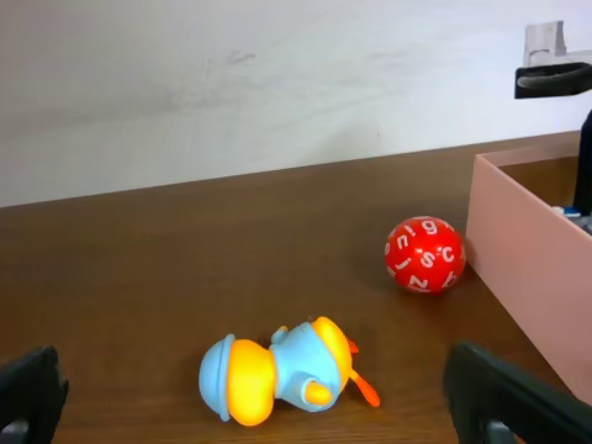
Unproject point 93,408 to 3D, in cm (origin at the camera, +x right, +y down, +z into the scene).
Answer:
(-15.1, 13.9, 28.2)

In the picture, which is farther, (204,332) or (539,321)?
(204,332)

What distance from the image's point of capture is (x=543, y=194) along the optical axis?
0.363 m

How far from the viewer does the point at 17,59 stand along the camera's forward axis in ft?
1.737

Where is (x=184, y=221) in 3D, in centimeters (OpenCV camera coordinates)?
(-14.8, -0.1, 51.6)

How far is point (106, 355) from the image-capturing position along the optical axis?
32.5 cm

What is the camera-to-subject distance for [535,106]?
0.605 metres

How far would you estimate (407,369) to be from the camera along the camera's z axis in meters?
0.292

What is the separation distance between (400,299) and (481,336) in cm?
6.7

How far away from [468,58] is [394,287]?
37.6 centimetres

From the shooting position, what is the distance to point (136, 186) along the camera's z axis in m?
0.629

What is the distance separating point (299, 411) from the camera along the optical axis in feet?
0.886

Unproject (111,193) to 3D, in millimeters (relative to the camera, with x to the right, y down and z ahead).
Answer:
(-301, -47, 627)

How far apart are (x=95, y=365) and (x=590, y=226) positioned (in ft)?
1.251

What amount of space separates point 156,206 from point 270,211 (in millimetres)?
176

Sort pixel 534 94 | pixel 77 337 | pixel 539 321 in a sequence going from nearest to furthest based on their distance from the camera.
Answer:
1. pixel 539 321
2. pixel 534 94
3. pixel 77 337

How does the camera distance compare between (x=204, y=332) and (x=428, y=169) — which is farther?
(x=428, y=169)

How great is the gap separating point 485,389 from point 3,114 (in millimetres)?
706

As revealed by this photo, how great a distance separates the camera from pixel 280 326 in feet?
1.114

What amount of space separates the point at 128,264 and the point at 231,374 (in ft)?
0.833

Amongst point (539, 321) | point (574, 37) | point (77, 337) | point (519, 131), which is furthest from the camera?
point (519, 131)

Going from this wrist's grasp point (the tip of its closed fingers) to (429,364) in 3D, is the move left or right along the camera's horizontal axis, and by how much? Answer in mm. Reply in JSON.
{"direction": "right", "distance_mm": 105}

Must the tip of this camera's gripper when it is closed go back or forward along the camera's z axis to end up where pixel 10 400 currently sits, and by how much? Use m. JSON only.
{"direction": "back", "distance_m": 0.025}

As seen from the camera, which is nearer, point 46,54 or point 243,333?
point 243,333

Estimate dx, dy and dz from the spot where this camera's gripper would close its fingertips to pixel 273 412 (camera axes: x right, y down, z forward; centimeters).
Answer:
(-0.6, 9.5, 17.6)

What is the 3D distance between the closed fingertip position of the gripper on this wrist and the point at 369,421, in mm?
198

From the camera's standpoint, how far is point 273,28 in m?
0.535
